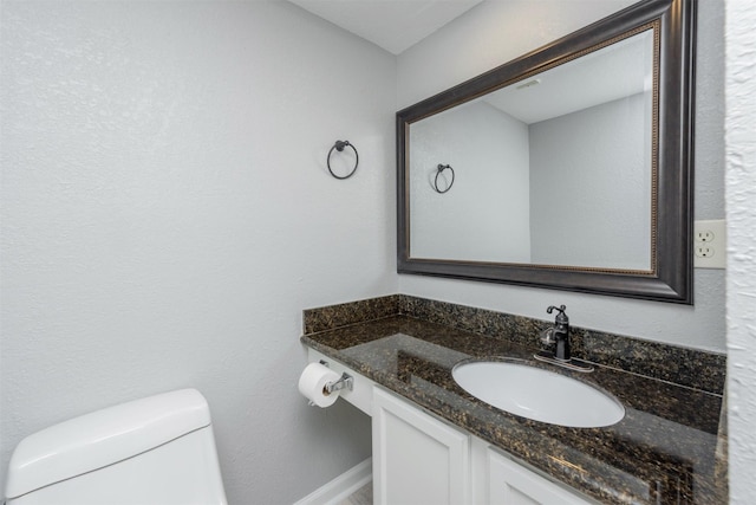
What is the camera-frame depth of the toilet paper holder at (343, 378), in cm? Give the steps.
Opposite edges: (326, 361), (326, 394)
Real span parallel to the image plane ~ 12.3 cm
Span in the image = 394 - 361 = 33 px
Focal length ~ 320 px
Depth = focal length * real span / span in the image = 320 * 12.3 / 33 = 119.3 cm
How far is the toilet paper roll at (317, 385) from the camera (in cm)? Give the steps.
Opposite edges: (300, 374), (338, 396)
Real span parallel to the image plane ~ 16.3 cm
Span in the image = sqrt((338 - 300)**2 + (396 - 374)**2) = 44 px
Depth = focal length * real span / span in the image = 320 * 16.3 / 44 = 118.5 cm
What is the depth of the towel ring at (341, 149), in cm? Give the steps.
Opposite edges: (342, 140), (342, 180)
Real span parallel to the image plane ~ 19.0 cm
Span in the image = 180 - 140 = 40 px
Depth = focal length * real span / span in the image = 320 * 19.0 / 40 = 152.0 cm
